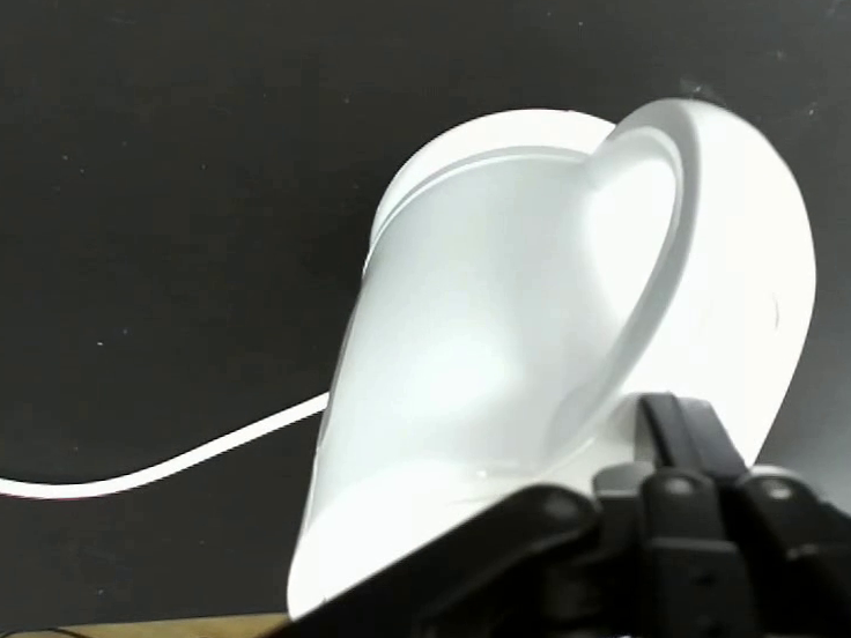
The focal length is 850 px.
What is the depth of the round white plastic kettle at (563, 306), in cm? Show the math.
Actual span ~ 13.1 cm
Opposite edges: (334, 385), (807, 224)
Span in the image = sqrt((807 - 334)**2 + (385 - 224)**2) = 500 px
Distance from the camera = focal length * actual span / span in the image = 850 * 13.1 / 500 = 22.3 cm
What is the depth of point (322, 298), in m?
0.374
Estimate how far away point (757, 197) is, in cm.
18.6
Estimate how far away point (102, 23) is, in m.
0.301
